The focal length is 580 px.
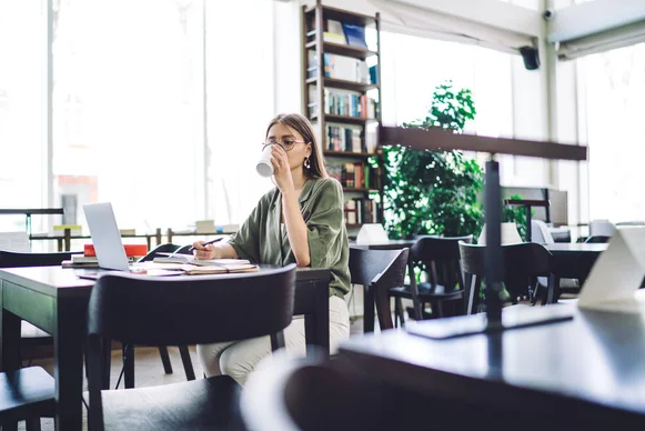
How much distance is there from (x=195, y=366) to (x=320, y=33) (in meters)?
3.10

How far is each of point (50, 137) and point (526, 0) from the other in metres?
6.39

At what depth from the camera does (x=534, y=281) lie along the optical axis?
459cm

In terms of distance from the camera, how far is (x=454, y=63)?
7434mm

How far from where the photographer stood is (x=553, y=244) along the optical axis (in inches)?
134

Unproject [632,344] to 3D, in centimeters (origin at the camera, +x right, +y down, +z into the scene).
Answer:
(34, 14, 64)

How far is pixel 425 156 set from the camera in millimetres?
5691

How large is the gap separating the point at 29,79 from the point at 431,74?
452 cm

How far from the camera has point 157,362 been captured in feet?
12.6

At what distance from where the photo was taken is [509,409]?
19.0 inches

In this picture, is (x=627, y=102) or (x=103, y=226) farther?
(x=627, y=102)

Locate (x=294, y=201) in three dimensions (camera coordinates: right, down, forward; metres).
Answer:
(-0.09, -0.05, 1.96)

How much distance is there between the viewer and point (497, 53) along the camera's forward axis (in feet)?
25.8

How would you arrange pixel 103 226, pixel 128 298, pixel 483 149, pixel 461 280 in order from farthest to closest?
1. pixel 461 280
2. pixel 103 226
3. pixel 128 298
4. pixel 483 149

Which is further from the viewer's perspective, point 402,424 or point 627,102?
point 627,102

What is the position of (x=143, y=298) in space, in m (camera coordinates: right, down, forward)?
(-0.35, 0.16, 1.15)

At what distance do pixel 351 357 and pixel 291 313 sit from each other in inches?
30.2

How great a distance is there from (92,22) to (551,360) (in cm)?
490

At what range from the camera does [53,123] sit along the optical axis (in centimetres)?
451

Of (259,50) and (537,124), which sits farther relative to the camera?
(537,124)

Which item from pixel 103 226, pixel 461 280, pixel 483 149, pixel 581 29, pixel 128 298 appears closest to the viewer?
pixel 483 149

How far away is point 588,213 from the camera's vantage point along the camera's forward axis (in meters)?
8.05

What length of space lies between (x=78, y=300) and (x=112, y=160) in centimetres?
370
